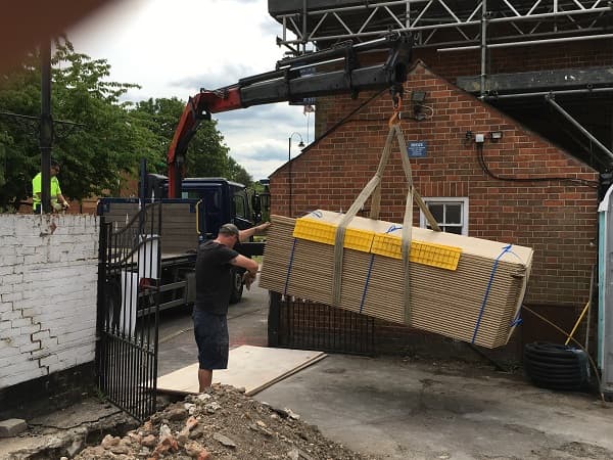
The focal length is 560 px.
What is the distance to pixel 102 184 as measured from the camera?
15.7 m

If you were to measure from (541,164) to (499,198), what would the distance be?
73 cm

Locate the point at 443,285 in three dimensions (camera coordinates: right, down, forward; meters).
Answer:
(1.33, 0.54, 5.38)

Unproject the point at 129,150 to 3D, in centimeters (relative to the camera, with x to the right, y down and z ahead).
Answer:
(-506, -226, 1588)

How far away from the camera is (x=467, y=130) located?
7.97 meters

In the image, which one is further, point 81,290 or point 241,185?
point 241,185

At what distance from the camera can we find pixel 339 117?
9.88 meters

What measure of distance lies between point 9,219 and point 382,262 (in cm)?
348

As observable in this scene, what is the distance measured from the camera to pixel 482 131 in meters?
7.89

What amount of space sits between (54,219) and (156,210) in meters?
4.96

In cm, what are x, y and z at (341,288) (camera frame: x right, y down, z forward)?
(36, 61, 575)

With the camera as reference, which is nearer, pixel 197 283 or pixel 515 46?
pixel 197 283

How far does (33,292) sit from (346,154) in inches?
199

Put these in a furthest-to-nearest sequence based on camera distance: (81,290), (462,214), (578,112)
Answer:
(578,112), (462,214), (81,290)

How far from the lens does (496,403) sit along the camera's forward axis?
6.21 metres

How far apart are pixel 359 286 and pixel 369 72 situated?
306 cm

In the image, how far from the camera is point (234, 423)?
14.7ft

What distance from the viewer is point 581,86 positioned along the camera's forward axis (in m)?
7.95

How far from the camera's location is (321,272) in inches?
231

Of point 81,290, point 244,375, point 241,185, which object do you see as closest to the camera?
point 81,290

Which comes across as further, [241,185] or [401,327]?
[241,185]

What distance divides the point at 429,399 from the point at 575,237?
10.2 feet

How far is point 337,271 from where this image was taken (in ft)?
18.8
